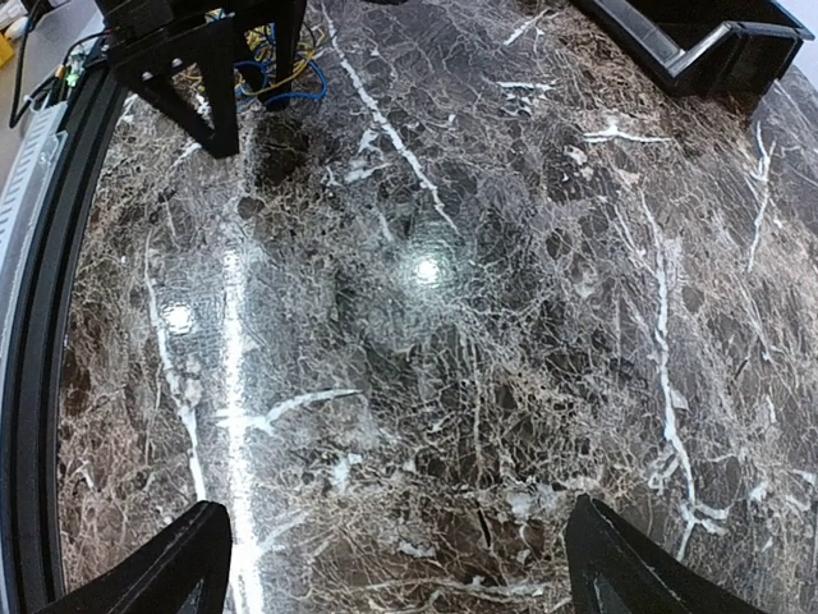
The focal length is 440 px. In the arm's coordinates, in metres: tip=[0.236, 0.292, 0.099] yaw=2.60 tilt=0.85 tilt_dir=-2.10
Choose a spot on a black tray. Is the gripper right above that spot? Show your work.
Black tray: pixel (706, 47)
Going straight down, the gripper lands at: (403, 510)
Gap right in the image ~ 0.212 m
Gap up in the image ~ 0.256 m
Image right, in the arm's axes = (cos(yaw), sin(yaw)) = (cos(2.60), sin(2.60)) = (-0.857, 0.516)
Image up, in the arm's axes = (-sin(yaw), cos(yaw)) = (-0.516, -0.857)
Move = gap right * image right + gap up * image up = 0.212 * (-0.857, 0.516) + 0.256 * (-0.516, -0.857) = (-0.314, -0.110) m
Target = tip + move = (0.236, 0.292) + (-0.314, -0.110) = (-0.078, 0.182) m
Length of the move = sqrt((-0.314)**2 + (-0.110)**2) = 0.333 m
Lined up (within 0.02 m)? 0.333 >= 0.02, so no
